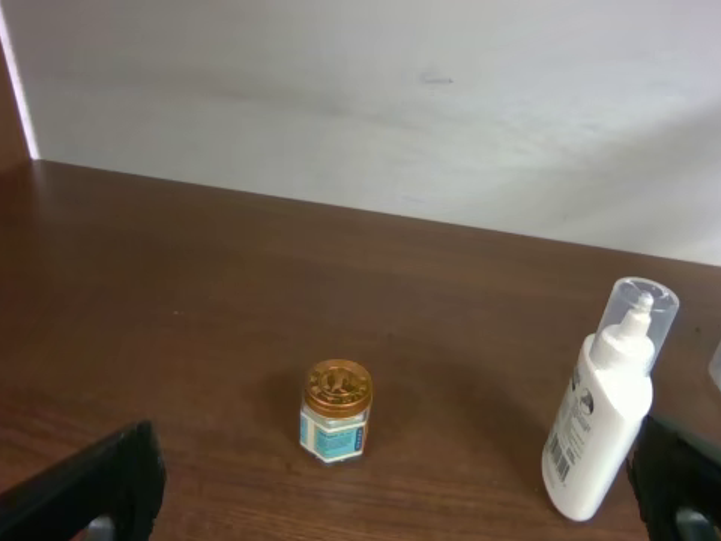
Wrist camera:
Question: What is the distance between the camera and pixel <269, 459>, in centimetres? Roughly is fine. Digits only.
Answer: 30

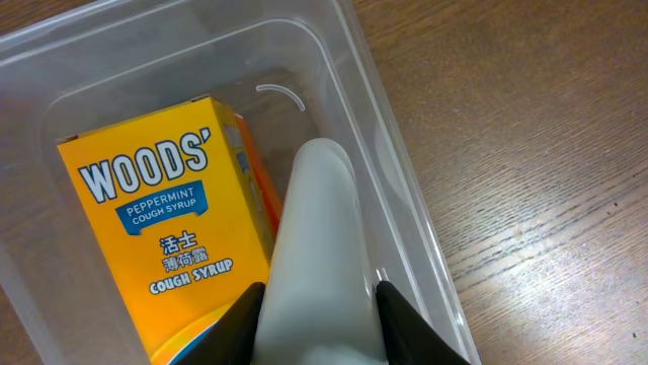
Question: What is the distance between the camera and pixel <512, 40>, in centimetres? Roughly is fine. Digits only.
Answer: 22

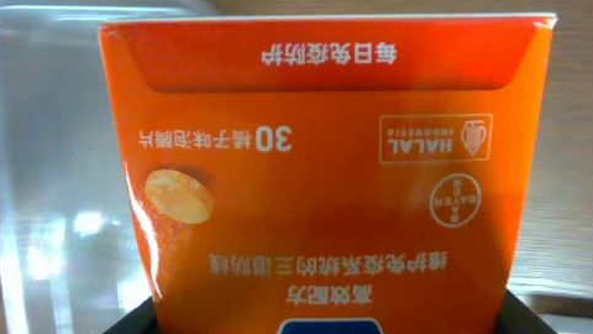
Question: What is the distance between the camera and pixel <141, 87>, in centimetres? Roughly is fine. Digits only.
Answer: 6

